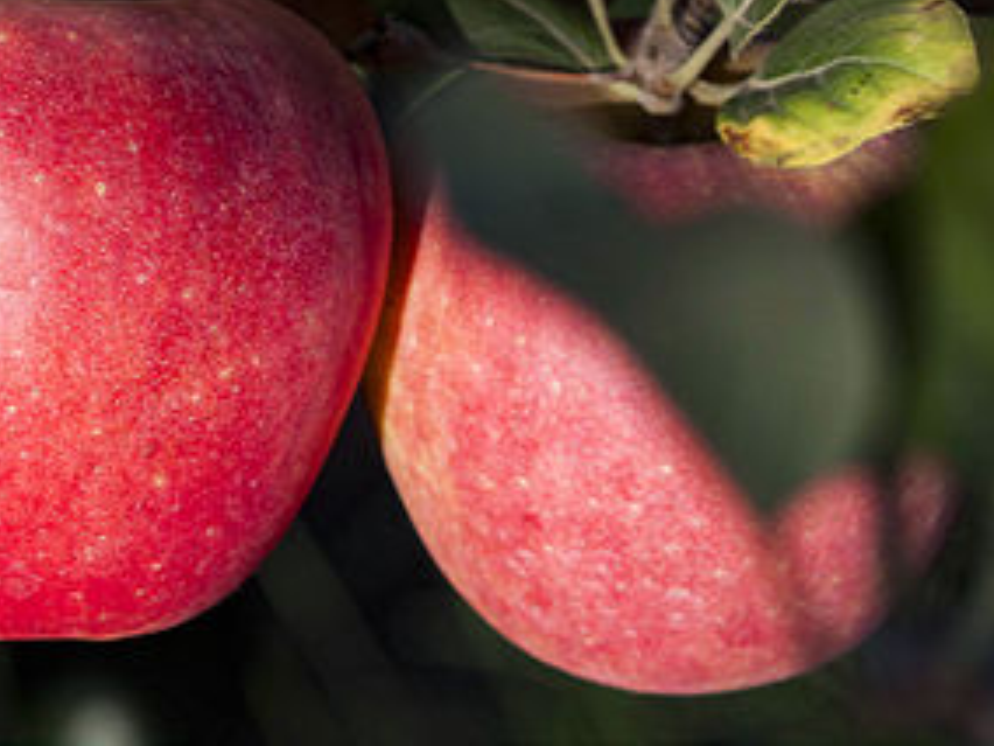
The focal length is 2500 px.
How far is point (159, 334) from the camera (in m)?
0.29
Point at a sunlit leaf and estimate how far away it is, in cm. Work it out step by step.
Position in the image: (852, 75)
Opposite edges: (726, 141), (964, 15)
Span in pixels = sqrt((964 - 726)**2 + (141 - 15)**2) = 269 px
Real span ~ 3.1 cm
Distance from the camera = focal length * real span / span in pixels = 2500 * 3.1 / 269 = 28.8 cm
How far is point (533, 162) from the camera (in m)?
0.26
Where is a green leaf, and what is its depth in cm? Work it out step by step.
Position in the image: (694, 320)
Opposite edges: (425, 106), (873, 429)
Span in pixels = sqrt((873 - 425)**2 + (429 - 106)**2) = 552 px
Real span ~ 4.9 cm
Distance from the camera = focal length * real span / span in pixels = 2500 * 4.9 / 552 = 22.2 cm
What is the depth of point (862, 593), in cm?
33.1
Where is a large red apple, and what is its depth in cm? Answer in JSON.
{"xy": [33, 292], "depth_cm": 28.3}
